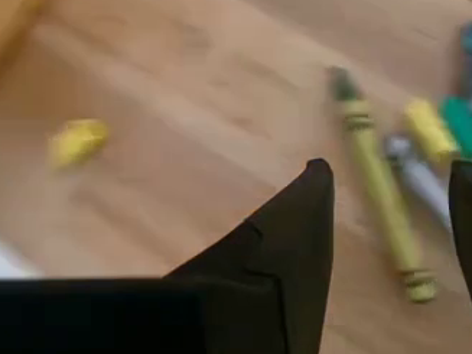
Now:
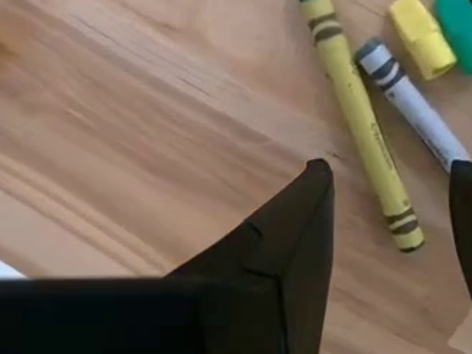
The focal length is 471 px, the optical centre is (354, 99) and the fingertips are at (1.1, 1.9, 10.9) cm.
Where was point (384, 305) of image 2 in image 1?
[400, 350]
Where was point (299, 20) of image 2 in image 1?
[337, 117]
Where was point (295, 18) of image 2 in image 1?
[334, 115]
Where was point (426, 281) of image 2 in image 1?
[437, 331]
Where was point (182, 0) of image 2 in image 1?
[251, 101]
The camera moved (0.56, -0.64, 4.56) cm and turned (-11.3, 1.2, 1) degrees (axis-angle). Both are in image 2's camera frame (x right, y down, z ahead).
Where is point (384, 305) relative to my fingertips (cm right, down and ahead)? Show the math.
In image 1: (400, 350)
Lens distortion: small
Corrected for the turn = (400, 350) rotated by (11.3, -1.2, -1) degrees = (390, 240)
Parallax in y = 240 - 305 = -65 px
Pixels from centre = 240 - 99 = 141 px
Depth = (focal length * move down - pixels from centre * move ahead) / parallax = (471 * (-0.64) - 141 * 4.56) / (-65) = (-301.44 - 642.96) / (-65) = -944.4 / (-65) = 14.5 cm
Right of the camera = (x - centre x) * depth / focal length = (384 - 354) * 14.5 / 471 = 0.9 cm
Down from the camera = (y - centre y) * depth / focal length = (305 - 99) * 14.5 / 471 = 6.3 cm
Offset = (right, down, depth) - fingertips = (0.9, 6.3, 14.5) - (1.1, 1.9, 10.9) = (-0.2, 4.4, 3.6) cm
Is that point where the fingertips would close? no
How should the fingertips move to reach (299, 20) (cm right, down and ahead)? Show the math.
In image 1: (337, 117)
Lens distortion: small
Corrected for the turn = (337, 117) rotated by (11.3, -1.2, -1) degrees = (326, 24)
Parallax in x = 326 - 299 = 27 px
Pixels from centre = 326 - 354 = -28 px
Depth = (focal length * move right - pixels from centre * move ahead) / parallax = (471 * 0.56 - (-28) * 4.56) / 27 = (263.76 - (-127.68)) / 27 = 391.44 / 27 = 14.5 cm
Right of the camera = (x - centre x) * depth / focal length = (299 - 354) * 14.5 / 471 = -1.7 cm
Down from the camera = (y - centre y) * depth / focal length = (20 - 99) * 14.5 / 471 = -2.4 cm
Offset = (right, down, depth) - fingertips = (-1.7, -2.4, 14.5) - (1.1, 1.9, 10.9) = (-2.8, -4.3, 3.6) cm
Is that point where the fingertips would close? no
